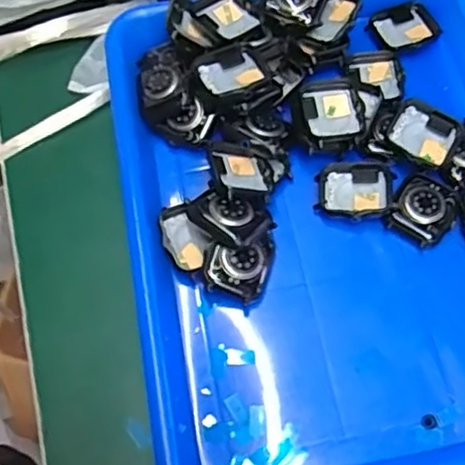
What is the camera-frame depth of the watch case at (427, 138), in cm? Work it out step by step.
Edge pixels: (392, 120), (453, 150)
Physical size across the line of sight: about 4.3 cm
Size in pixels = sqrt((453 - 392)^2 + (150 - 120)^2) = 68 px
Focal length: about 620 px
Distance = focal length * physical size / size in pixels = 620 * 4.3 / 68 = 39.2 cm
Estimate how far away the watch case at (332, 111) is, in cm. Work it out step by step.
Edge pixels: (331, 79), (330, 154)
Physical size across the line of sight: about 4.6 cm
Size in pixels = sqrt((331 - 330)^2 + (154 - 79)^2) = 75 px
Distance = focal length * physical size / size in pixels = 620 * 4.6 / 75 = 38.0 cm
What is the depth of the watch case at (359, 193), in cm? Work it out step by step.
Edge pixels: (317, 190), (392, 190)
Physical size across the line of sight: about 4.5 cm
Size in pixels = 392 - 317 = 75 px
Distance = focal length * physical size / size in pixels = 620 * 4.5 / 75 = 37.2 cm
